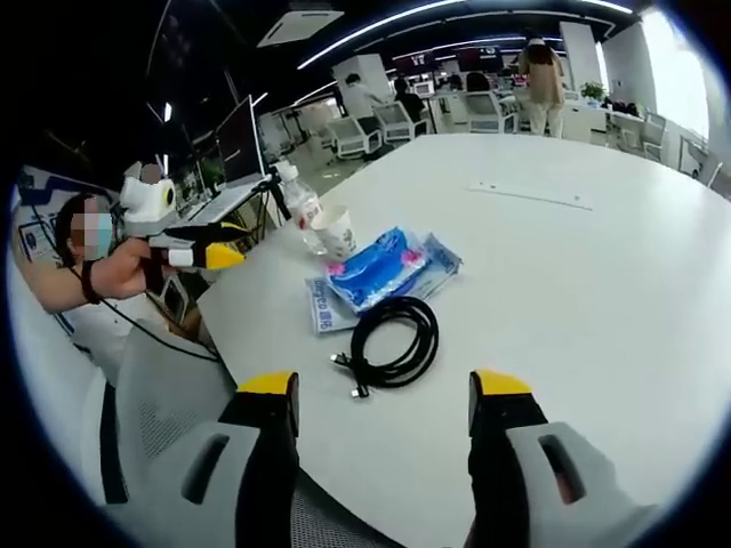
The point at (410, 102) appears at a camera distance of 239.8 centimeters.
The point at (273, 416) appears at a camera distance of 6.7 centimeters.
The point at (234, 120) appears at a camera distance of 52.9 centimeters.
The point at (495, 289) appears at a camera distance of 27.8 centimeters.
